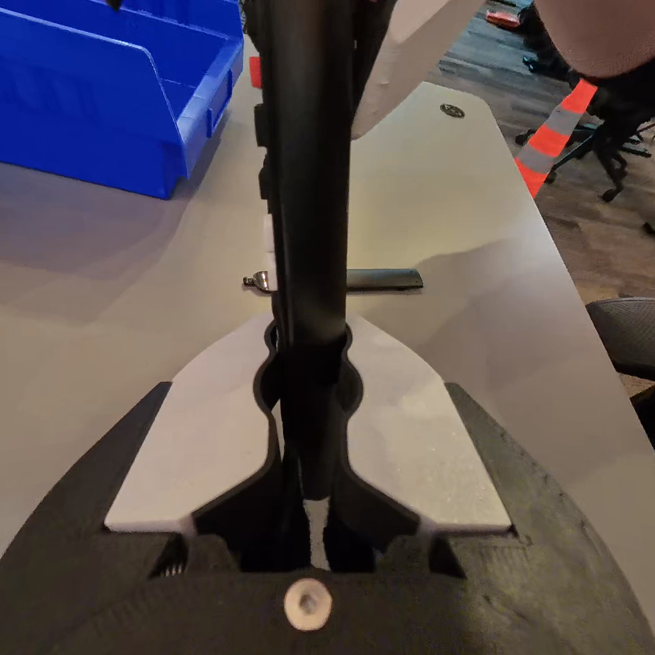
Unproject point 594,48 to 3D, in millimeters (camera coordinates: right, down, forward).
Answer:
(154, -160, 236)

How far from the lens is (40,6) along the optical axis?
13.67 inches

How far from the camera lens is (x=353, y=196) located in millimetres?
350

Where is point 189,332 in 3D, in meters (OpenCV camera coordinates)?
(-0.084, 0.004, 0.223)

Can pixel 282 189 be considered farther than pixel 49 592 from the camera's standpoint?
Yes

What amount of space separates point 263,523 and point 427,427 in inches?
1.53

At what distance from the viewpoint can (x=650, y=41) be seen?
0.225 metres

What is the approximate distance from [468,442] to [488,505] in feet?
0.047

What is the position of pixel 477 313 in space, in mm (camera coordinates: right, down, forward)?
(113, -10, 295)

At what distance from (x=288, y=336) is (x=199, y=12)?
0.406 m

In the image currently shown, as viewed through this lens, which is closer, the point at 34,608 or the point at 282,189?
the point at 34,608

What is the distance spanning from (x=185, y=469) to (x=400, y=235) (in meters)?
0.296

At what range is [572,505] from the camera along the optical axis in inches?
2.59

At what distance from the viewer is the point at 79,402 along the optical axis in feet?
0.599

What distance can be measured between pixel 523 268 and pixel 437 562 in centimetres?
33.3

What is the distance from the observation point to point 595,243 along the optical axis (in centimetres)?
198.7

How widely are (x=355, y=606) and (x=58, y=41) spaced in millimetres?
281

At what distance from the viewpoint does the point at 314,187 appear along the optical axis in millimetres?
78

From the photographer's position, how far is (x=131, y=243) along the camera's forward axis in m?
0.253

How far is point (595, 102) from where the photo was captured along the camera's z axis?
2.053m
